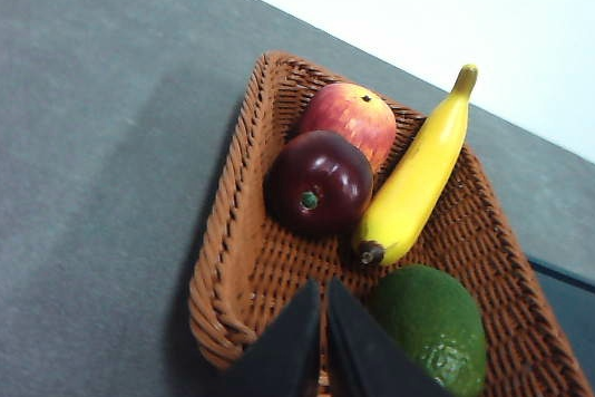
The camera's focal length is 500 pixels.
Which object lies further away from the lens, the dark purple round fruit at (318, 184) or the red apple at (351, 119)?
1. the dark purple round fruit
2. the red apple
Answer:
2. the red apple
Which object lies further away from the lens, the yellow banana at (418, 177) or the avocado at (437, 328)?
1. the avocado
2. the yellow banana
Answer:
2. the yellow banana
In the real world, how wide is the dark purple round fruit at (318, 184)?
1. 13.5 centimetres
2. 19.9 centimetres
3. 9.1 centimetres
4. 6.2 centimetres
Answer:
4. 6.2 centimetres
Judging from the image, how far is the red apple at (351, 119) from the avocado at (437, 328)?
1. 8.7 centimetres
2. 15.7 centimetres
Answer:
2. 15.7 centimetres
